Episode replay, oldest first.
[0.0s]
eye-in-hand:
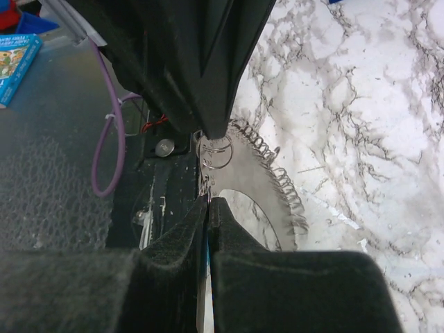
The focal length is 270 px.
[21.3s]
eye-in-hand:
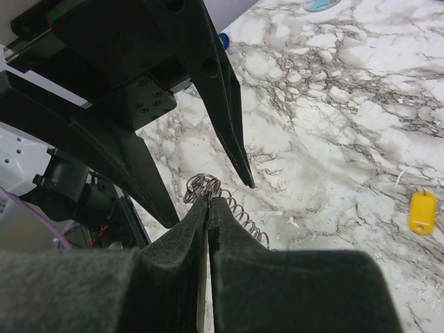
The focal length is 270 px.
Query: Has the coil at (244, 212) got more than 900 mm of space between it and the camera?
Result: no
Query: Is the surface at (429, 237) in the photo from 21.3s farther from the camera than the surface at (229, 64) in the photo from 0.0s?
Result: yes
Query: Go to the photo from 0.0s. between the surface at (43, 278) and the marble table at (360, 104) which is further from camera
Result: the marble table at (360, 104)
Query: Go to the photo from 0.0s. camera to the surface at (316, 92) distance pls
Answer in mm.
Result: 373 mm
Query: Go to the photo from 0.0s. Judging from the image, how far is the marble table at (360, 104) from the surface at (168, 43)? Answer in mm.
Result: 320 mm
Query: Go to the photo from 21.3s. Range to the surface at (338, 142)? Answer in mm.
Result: 374 mm
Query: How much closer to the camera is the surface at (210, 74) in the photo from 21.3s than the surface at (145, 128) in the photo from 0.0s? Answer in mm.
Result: 293 mm
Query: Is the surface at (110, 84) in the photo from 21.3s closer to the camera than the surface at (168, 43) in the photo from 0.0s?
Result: no
